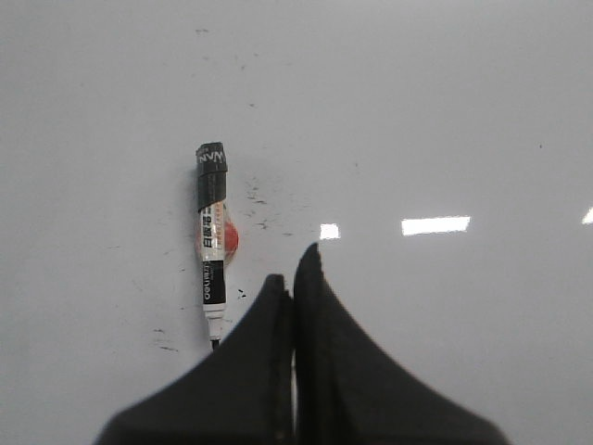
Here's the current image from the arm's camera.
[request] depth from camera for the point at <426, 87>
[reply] 35.3cm.
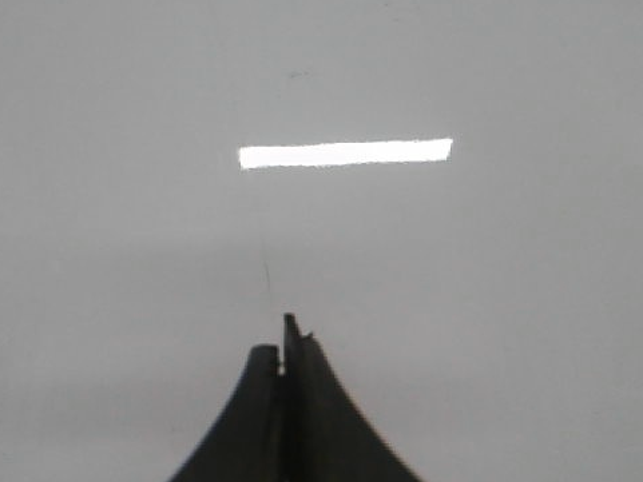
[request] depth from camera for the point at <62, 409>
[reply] 30.9cm.
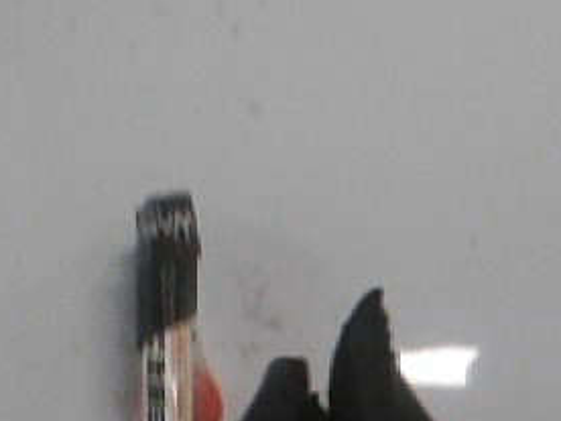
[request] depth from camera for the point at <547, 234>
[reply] 34.8cm.
